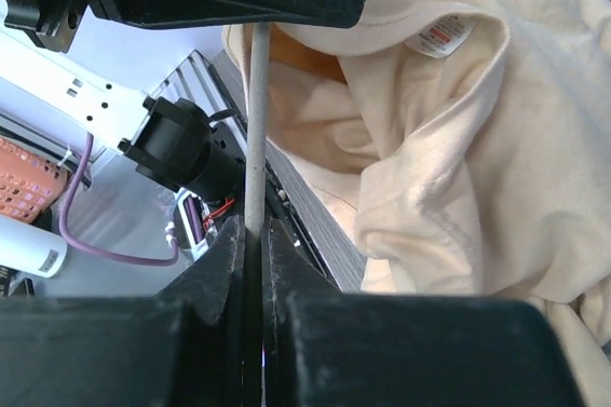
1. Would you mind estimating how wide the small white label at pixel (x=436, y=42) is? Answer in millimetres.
15
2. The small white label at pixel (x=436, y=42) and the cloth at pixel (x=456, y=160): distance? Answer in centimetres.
5.4
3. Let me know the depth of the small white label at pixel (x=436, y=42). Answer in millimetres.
190
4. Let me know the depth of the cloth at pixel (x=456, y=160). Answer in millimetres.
182
